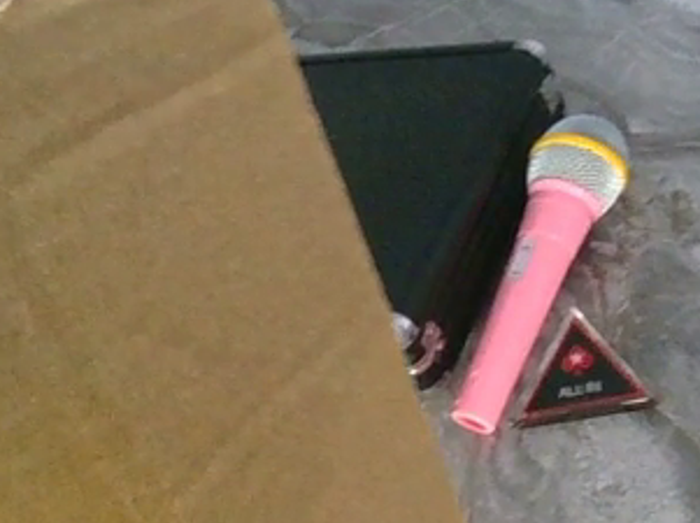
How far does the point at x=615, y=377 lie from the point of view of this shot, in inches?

16.4 inches

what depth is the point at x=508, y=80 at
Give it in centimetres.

49.7 centimetres

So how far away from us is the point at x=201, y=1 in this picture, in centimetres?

9.6 centimetres

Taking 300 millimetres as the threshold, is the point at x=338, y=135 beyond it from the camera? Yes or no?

yes

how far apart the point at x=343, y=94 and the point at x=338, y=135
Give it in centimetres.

3.6 centimetres

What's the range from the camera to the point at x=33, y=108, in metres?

0.084 metres

